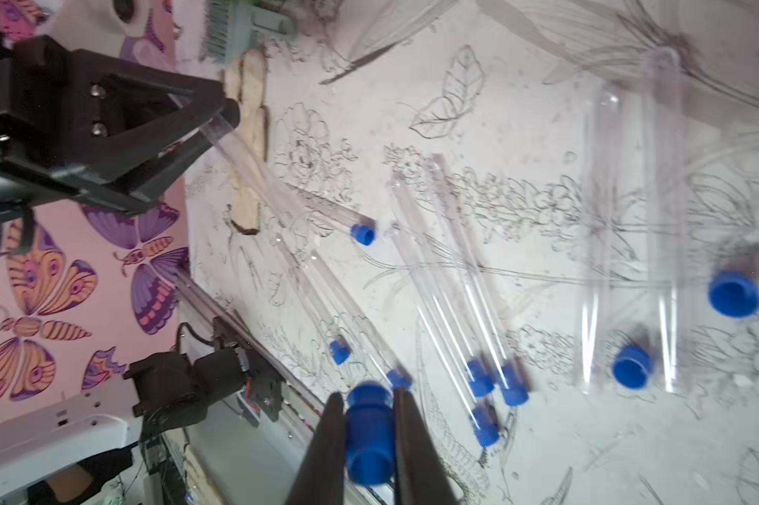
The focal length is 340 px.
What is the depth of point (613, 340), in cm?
18.8
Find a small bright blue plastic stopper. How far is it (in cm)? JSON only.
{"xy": [634, 362], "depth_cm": 16.7}
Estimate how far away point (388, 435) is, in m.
0.084
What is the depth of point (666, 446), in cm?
17.8
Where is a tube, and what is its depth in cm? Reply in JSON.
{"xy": [491, 330], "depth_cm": 23.8}
